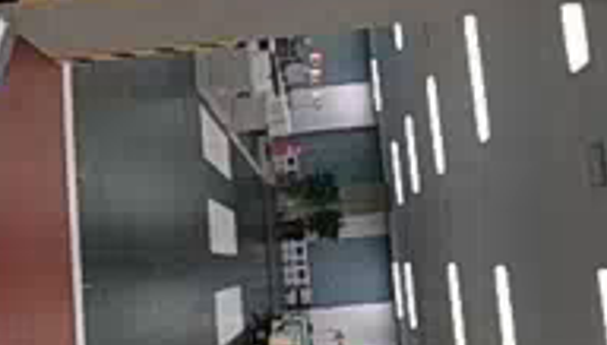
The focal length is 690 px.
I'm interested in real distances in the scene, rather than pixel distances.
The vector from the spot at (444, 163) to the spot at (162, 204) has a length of 15.5ft.
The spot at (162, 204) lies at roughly 16.1ft from the camera.
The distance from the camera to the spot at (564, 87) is 14.8ft.
